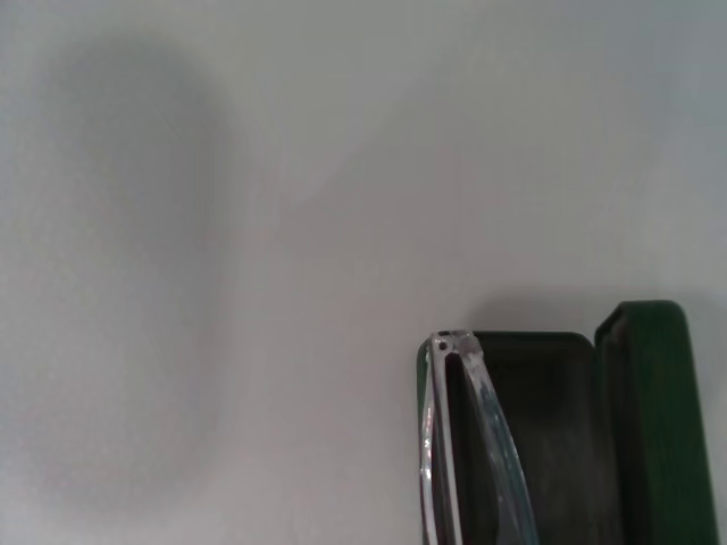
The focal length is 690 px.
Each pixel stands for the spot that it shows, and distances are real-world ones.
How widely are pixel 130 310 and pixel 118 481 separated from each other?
62 millimetres

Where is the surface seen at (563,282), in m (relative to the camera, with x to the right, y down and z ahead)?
(0.079, 0.003, 0.284)

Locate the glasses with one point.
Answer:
(448,444)

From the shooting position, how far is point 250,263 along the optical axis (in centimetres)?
27.2

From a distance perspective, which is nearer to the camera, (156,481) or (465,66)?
(156,481)

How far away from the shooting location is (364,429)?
0.261 meters

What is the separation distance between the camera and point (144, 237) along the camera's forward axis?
0.269 m

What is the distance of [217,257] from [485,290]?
109mm

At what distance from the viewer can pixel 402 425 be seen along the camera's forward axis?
0.263 meters

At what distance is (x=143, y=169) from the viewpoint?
0.276 m

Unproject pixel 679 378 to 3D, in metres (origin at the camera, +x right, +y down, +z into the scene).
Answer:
(0.085, 0.029, 0.192)

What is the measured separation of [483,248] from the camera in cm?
28.7

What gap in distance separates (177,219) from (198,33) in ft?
0.278

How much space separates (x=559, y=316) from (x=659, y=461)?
0.097m

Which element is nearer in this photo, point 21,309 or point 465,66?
point 21,309

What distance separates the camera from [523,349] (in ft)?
0.809

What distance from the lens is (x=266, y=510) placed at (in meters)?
0.246
